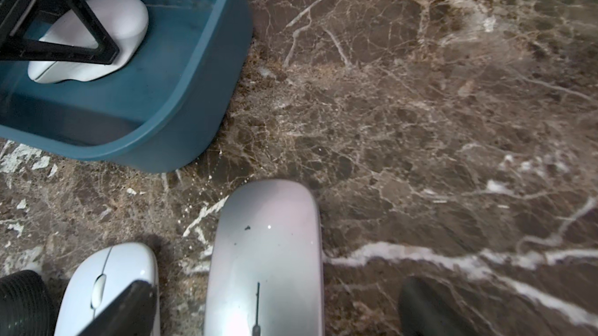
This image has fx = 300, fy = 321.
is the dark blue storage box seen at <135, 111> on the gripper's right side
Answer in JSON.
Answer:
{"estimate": false}
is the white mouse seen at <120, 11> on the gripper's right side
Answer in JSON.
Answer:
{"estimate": false}
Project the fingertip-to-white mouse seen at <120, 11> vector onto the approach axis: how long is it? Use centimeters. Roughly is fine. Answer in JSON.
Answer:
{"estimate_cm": 20}
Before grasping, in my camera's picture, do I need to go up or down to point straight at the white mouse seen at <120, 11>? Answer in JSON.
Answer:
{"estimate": "up"}
